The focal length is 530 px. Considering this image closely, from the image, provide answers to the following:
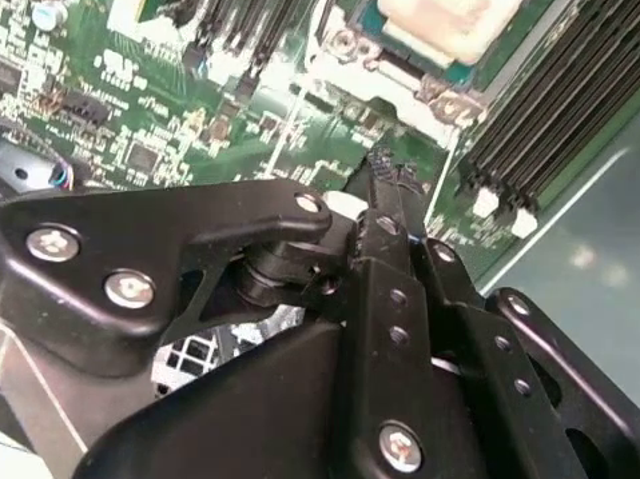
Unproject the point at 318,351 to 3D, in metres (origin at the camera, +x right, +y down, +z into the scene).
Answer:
(0.000, 0.017, 0.080)

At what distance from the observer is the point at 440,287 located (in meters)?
0.113

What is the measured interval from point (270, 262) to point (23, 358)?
51 millimetres

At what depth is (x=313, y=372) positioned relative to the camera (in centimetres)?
7.6

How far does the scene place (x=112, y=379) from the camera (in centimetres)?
6.9

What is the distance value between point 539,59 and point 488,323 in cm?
13.3

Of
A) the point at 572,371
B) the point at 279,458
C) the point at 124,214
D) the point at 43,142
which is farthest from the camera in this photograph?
the point at 43,142

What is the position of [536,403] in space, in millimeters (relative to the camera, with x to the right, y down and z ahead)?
(34, 26, 83)

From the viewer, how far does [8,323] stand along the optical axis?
2.65 inches

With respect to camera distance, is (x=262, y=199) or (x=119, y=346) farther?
(x=262, y=199)

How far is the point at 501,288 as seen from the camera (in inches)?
4.86

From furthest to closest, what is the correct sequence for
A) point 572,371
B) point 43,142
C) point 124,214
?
point 43,142 > point 572,371 > point 124,214

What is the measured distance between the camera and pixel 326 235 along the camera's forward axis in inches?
4.67

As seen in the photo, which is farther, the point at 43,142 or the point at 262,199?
the point at 43,142

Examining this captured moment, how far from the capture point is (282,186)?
11.8 centimetres

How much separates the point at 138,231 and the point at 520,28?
0.529ft

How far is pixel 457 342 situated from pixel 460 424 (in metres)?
0.019

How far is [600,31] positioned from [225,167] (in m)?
0.154

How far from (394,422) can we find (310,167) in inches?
6.61

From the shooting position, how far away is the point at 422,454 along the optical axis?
2.48 inches

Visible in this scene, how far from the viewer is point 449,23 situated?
6.99 inches

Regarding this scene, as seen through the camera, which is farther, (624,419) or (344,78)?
(344,78)

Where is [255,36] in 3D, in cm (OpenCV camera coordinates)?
(-2.3, -7.3, 19.0)
